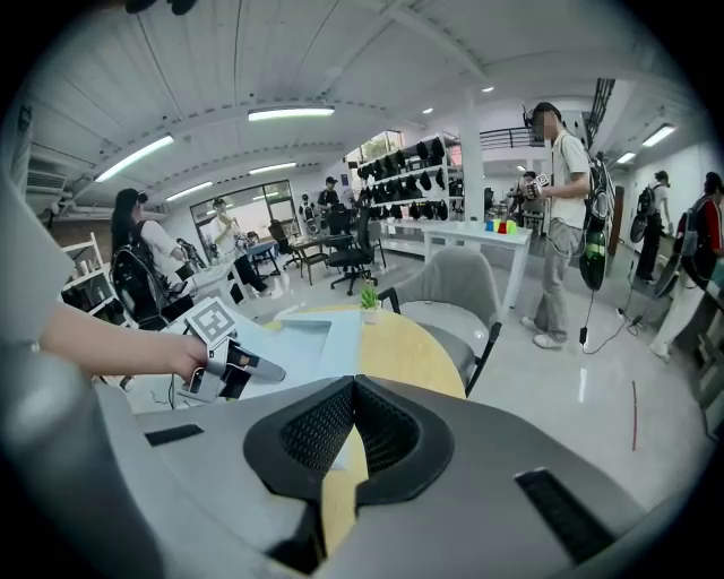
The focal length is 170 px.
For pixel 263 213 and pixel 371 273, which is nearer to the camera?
pixel 371 273

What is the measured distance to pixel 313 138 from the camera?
9.877 feet

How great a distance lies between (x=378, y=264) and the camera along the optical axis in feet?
9.59

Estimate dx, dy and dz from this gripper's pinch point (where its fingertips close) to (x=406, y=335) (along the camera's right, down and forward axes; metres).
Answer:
(0.117, 0.055, 0.290)

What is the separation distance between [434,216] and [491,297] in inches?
82.77

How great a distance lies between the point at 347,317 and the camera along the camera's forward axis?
404mm

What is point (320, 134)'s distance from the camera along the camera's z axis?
2856 millimetres

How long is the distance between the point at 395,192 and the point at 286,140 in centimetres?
267.1

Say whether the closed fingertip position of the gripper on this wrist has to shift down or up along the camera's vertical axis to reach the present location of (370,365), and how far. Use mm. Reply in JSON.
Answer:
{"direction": "down", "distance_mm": 107}

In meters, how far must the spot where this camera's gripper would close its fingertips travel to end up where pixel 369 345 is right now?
0.30

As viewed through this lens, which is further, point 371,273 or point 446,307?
point 371,273

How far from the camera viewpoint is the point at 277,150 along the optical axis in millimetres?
3033

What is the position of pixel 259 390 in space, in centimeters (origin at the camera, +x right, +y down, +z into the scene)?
(-17.3, 17.1, 24.2)

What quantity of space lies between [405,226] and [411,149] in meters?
1.19

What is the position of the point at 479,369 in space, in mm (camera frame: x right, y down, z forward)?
(374, 250, 450)

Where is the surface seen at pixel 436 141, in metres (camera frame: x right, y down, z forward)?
(0.939, -1.861, 1.637)

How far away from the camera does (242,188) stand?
3.98 metres

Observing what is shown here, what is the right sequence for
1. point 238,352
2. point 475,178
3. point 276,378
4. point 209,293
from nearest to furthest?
point 238,352 < point 276,378 < point 209,293 < point 475,178

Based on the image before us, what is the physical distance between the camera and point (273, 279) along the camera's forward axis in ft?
10.46

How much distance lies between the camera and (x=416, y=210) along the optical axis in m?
2.38

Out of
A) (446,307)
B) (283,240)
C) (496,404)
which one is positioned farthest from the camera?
(283,240)

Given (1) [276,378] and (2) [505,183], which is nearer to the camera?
(1) [276,378]

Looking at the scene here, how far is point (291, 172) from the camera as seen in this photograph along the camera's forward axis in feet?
14.30

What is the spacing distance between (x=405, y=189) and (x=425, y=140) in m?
0.81

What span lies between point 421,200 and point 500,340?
6.868ft

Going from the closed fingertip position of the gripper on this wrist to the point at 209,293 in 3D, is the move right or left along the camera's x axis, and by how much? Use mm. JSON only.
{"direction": "left", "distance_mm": 1250}

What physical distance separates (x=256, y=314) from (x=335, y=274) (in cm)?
138.1
